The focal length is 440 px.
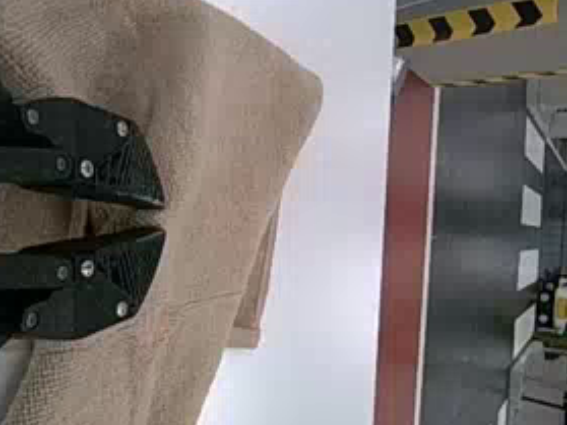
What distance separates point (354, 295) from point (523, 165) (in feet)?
20.625

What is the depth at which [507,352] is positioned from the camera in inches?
215.10

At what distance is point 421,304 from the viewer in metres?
2.965

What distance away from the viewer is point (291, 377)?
377 mm

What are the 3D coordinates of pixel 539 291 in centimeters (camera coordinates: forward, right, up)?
(751.5, 456.8, -141.3)

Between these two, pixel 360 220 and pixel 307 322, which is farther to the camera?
pixel 360 220

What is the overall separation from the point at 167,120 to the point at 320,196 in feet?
0.629

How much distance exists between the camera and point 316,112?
0.344 metres

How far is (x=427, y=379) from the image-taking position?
3.150 m

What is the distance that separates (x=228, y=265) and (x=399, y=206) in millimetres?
2411

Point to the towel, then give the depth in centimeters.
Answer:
[232,127], 28.6 centimeters

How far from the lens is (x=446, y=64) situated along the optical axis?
241.6 cm

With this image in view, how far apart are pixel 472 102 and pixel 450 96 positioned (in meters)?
0.607

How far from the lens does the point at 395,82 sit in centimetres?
207.2

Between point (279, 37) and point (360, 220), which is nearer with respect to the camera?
point (279, 37)

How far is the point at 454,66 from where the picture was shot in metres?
2.426

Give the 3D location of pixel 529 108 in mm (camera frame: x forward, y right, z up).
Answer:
(5893, 3425, 1444)

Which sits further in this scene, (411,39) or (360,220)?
(411,39)
